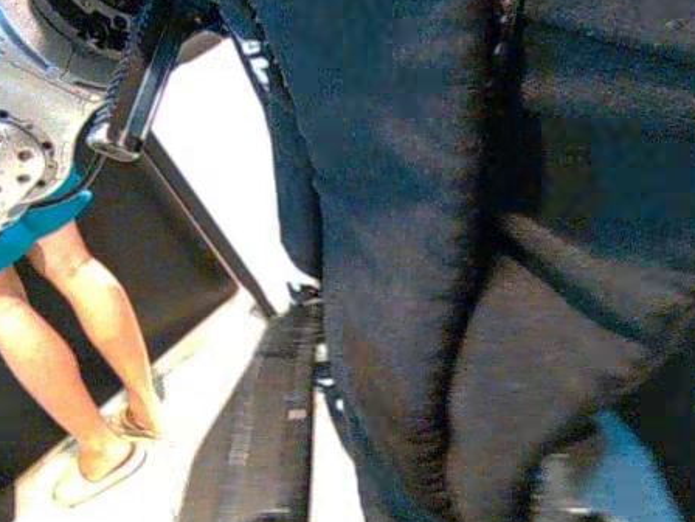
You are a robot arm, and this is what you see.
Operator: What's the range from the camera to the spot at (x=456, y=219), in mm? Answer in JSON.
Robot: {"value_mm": 71}
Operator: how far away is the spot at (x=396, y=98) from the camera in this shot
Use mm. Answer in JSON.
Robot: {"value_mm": 70}
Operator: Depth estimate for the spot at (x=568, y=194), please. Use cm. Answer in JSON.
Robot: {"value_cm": 6.8}
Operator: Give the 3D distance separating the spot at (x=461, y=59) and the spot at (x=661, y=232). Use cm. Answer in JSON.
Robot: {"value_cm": 2.7}
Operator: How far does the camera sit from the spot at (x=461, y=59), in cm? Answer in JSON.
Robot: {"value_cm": 6.5}
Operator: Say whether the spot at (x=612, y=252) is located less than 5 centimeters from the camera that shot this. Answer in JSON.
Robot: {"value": false}
